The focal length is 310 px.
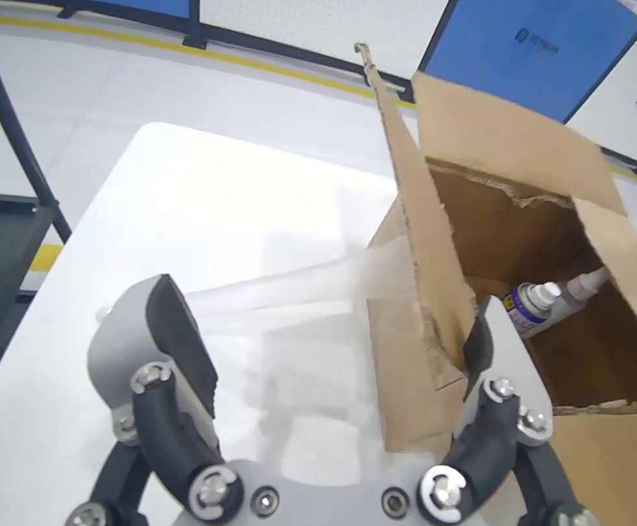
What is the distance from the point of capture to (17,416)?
22.7cm

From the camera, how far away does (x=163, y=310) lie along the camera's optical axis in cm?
9.9

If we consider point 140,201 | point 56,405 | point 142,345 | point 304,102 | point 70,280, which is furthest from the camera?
point 304,102

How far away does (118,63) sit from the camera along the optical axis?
174.2 centimetres

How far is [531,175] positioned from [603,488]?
0.30 m

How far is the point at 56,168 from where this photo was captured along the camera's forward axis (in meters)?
1.19

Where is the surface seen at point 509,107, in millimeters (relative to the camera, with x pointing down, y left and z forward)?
(-190, -231, 374)

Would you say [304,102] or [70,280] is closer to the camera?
[70,280]

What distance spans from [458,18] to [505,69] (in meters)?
0.57

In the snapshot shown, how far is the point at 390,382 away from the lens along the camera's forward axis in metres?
0.29

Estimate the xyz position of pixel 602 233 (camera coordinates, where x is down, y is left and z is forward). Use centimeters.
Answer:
(-3.3, -30.3, 31.4)

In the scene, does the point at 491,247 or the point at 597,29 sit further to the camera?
the point at 597,29

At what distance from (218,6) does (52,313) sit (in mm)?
2317

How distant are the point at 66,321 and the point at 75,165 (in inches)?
49.59

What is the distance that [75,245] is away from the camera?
0.33m

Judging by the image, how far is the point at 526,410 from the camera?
3.00 inches

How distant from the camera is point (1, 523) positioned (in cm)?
18.6

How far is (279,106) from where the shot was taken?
188.5 centimetres

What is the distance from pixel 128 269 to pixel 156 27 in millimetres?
2502

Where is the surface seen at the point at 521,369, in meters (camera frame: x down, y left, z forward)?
(0.031, -0.060, 0.087)

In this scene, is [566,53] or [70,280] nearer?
[70,280]

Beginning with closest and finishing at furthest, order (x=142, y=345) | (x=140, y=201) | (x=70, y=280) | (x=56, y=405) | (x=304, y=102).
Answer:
1. (x=142, y=345)
2. (x=56, y=405)
3. (x=70, y=280)
4. (x=140, y=201)
5. (x=304, y=102)

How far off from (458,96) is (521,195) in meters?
0.13
